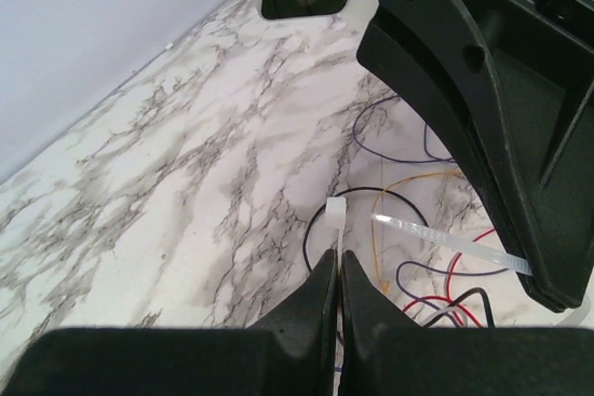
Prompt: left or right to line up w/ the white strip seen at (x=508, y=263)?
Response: Right.

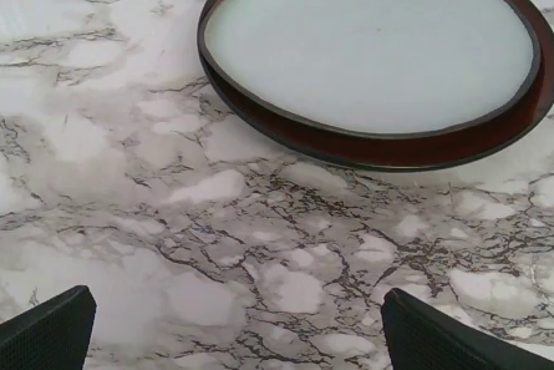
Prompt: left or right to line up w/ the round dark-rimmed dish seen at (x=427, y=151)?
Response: Right.

